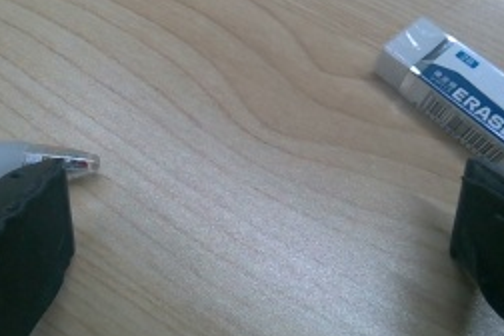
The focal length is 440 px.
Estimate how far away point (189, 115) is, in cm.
11.7
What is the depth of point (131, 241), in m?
0.102
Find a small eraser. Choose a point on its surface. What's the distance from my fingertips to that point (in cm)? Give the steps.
Where the fingertips would meet: pixel (257, 178), depth ≈ 11.2 cm
Small eraser: pixel (499, 119), depth ≈ 10.4 cm
Ahead = object depth − fingertip depth = 10.4 − 11.2 = -0.8 cm
Right of the fingertips ≈ 5.8 cm
Down from the fingertips ≈ -1.5 cm
Straight-line distance = √(ahead² + right² + down²) = √((-0.8)² + 5.8² + (-1.5)²) = 6.0 cm
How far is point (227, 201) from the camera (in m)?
0.106
